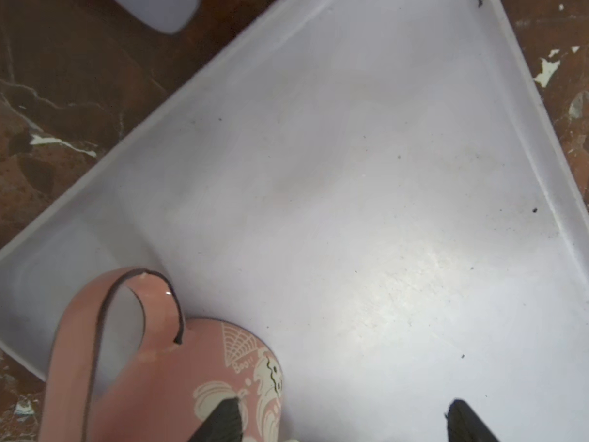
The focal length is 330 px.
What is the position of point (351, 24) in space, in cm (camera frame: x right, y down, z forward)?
(2.5, -7.6, 13.5)

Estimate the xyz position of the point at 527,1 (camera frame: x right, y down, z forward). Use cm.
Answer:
(9.9, -8.8, 12.8)

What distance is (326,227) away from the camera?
163mm

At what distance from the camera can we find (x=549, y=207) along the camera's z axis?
14.8 cm

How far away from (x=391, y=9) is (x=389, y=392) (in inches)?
7.52

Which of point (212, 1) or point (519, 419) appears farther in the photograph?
point (519, 419)

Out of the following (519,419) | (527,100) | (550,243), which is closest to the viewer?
(527,100)

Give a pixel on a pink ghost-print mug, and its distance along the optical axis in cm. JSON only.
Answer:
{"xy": [157, 398], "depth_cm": 13.3}

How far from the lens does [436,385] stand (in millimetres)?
188

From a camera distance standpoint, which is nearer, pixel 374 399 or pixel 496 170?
pixel 496 170

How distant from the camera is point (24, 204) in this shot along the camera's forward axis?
17.7 centimetres

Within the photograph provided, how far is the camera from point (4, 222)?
0.18 m

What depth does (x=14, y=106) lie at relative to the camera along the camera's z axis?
6.43 inches

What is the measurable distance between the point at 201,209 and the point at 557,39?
178 mm

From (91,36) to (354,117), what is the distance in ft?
0.37

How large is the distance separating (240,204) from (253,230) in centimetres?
1.4

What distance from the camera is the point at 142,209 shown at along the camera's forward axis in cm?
16.9

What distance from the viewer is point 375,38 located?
0.14 m
